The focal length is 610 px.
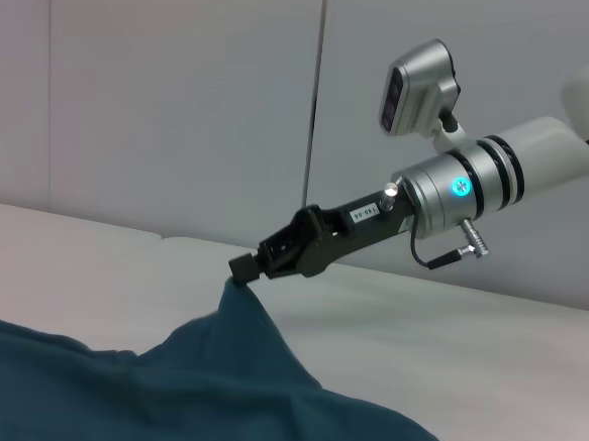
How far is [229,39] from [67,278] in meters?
0.362

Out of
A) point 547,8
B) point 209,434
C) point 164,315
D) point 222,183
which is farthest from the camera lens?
point 222,183

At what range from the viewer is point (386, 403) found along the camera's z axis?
45.3 centimetres

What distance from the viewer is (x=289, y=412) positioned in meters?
0.390

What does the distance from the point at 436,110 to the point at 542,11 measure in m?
0.267

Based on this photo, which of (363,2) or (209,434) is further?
(363,2)

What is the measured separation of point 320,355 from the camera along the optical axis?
0.519 meters

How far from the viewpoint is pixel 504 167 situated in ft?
1.622

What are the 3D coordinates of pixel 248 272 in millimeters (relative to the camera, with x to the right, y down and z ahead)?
(-39, 45, 520)

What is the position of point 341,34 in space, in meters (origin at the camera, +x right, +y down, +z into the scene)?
(0.058, -0.226, 0.752)

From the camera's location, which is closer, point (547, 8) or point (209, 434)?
point (209, 434)

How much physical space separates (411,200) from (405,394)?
5.95 inches

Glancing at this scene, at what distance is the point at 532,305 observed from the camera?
0.710m

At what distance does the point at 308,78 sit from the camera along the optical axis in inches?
30.38

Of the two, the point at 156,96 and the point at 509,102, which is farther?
the point at 156,96

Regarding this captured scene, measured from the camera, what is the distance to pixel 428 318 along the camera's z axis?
0.633 meters

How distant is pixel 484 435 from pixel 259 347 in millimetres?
170

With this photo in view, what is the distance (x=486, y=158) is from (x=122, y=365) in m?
0.319

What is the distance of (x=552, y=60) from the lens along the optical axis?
27.56 inches

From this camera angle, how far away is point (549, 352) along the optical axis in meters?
0.579

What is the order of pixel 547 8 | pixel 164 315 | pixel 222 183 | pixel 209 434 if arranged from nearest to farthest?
1. pixel 209 434
2. pixel 164 315
3. pixel 547 8
4. pixel 222 183

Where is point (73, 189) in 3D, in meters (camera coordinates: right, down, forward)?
(-0.320, -0.045, 0.888)

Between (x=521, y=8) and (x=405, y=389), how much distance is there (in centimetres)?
46.1
